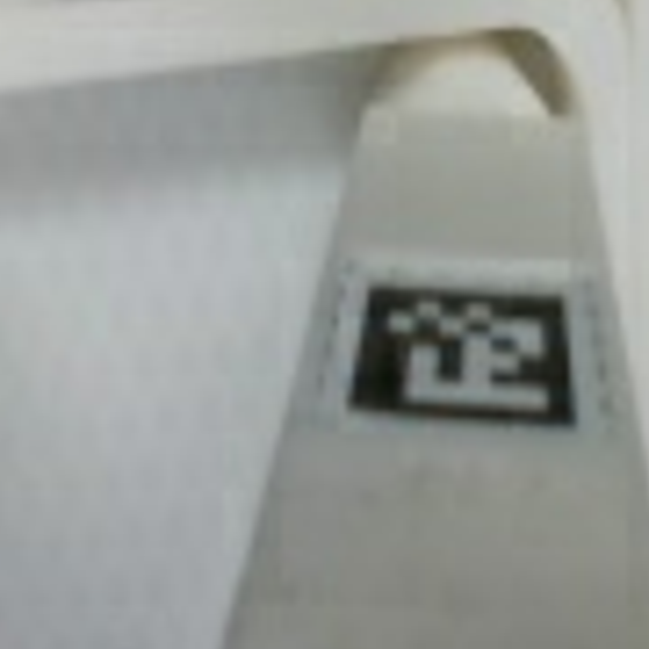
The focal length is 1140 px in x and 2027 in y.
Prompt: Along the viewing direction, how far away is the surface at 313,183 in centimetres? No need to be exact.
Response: 20

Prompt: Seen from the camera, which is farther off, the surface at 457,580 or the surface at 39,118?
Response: surface at 39,118

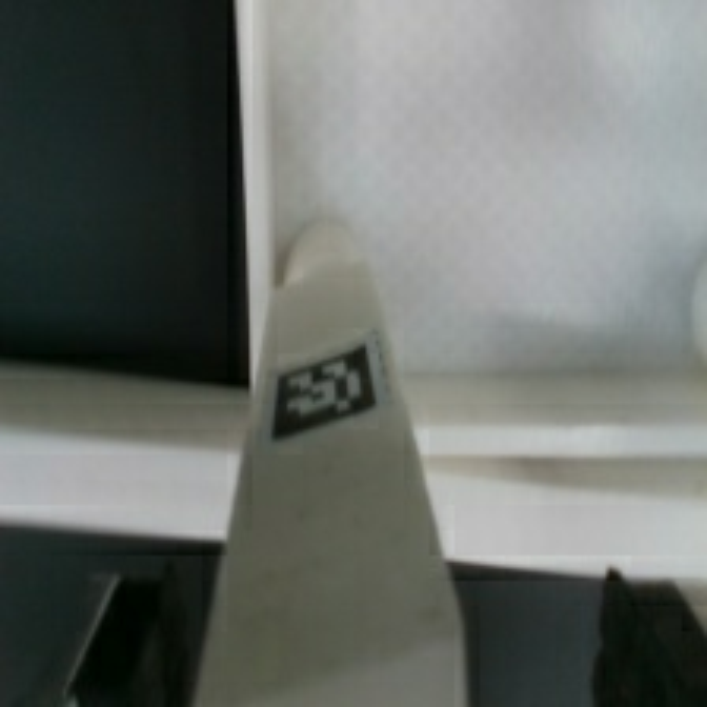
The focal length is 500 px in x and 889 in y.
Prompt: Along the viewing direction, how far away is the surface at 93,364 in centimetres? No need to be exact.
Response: 19

